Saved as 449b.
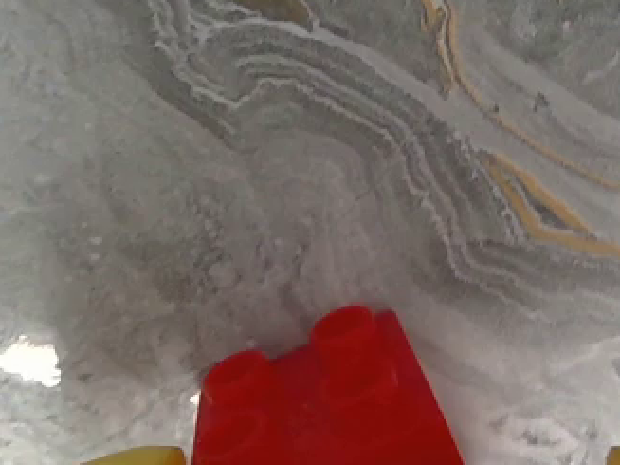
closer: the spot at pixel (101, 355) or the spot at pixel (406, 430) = spot at pixel (406, 430)
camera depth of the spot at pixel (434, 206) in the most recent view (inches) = 4.2
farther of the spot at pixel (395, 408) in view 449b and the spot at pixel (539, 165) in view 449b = spot at pixel (539, 165) in view 449b
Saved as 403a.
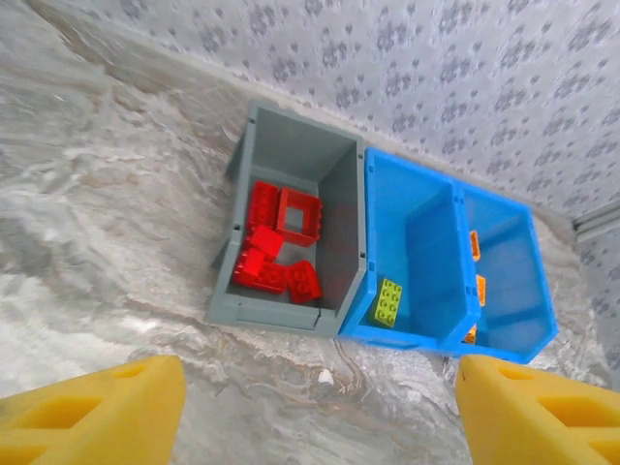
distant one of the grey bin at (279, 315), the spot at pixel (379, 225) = spot at pixel (379, 225)
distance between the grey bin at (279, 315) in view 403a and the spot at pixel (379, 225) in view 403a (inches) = 10.0
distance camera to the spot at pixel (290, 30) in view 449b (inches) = 3.9
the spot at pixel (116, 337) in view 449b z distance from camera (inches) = 4.3
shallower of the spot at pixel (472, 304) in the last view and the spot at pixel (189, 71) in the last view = spot at pixel (472, 304) in the last view
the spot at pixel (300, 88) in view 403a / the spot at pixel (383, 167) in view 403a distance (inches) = 8.9
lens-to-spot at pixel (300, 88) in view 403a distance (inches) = 25.1
